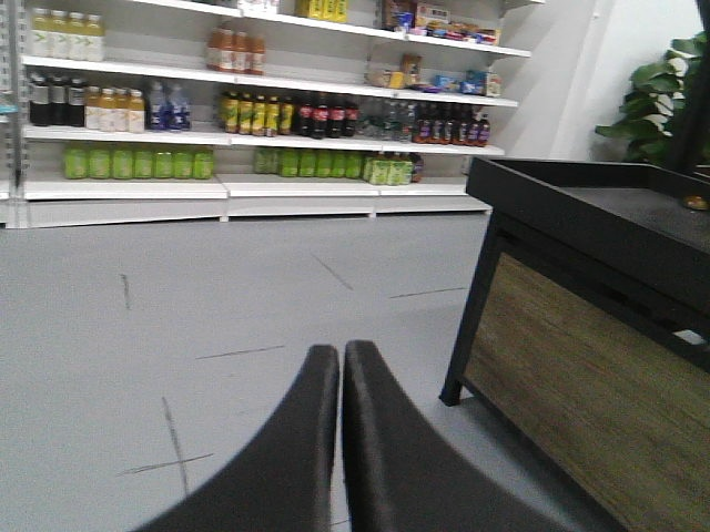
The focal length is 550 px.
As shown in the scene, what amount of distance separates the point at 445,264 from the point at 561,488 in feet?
4.566

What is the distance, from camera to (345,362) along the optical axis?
4.21 inches

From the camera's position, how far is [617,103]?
3.285 metres

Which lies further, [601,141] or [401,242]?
[601,141]

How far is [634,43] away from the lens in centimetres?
313.7

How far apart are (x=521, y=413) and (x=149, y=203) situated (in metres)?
1.914

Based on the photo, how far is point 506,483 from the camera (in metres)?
1.394

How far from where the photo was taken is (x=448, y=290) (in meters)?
2.411

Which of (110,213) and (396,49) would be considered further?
(396,49)

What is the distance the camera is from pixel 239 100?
2776mm

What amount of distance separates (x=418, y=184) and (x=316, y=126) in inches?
32.24

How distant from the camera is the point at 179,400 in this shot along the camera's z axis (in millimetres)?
1502

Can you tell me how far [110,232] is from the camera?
246.4 cm

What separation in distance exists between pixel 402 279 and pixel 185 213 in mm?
1102

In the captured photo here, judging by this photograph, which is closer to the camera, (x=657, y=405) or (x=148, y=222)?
(x=657, y=405)

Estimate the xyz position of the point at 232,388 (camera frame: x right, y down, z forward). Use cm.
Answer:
(-31.7, 42.0, 158.1)

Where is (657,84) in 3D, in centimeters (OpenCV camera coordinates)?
(170.6, -85.7, 300.8)
